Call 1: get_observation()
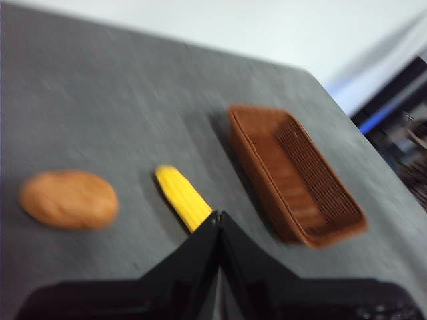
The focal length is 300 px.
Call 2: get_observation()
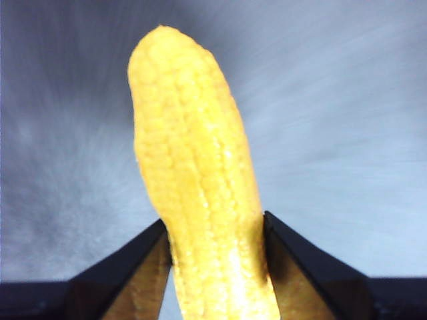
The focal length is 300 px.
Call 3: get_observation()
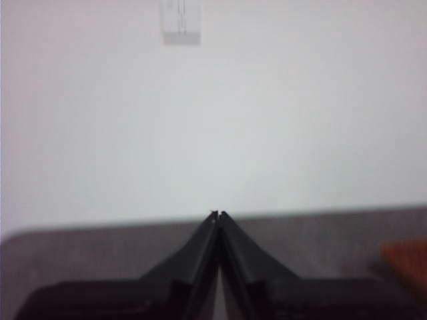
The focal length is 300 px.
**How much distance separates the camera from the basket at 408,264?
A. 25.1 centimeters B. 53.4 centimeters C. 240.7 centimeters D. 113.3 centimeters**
B

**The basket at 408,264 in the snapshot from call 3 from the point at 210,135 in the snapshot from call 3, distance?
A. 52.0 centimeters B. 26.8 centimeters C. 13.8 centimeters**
A

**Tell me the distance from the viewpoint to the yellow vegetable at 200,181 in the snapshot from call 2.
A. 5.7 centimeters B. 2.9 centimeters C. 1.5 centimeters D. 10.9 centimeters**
D

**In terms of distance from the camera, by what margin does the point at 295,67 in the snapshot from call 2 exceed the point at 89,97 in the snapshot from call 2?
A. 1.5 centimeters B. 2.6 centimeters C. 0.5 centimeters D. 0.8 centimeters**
B

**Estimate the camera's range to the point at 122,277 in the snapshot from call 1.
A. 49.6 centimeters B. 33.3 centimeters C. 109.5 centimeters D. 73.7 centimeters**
B

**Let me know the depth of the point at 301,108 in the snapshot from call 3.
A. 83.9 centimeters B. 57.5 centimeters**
A

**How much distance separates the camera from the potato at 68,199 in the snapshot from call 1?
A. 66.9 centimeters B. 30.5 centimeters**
B

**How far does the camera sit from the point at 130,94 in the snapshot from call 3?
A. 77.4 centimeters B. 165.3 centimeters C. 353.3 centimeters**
A

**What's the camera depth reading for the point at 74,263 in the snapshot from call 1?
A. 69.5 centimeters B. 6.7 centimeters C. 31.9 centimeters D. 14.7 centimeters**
C

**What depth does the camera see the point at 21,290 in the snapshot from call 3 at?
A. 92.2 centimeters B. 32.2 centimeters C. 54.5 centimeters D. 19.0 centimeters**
C

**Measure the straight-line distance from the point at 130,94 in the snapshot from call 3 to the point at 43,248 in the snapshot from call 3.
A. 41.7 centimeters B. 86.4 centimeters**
A

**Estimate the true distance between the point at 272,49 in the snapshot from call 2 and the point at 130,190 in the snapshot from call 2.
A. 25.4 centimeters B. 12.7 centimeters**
B

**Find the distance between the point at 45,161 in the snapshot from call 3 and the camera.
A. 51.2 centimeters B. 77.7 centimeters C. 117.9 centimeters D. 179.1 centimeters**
B

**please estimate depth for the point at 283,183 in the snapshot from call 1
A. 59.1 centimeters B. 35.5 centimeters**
A

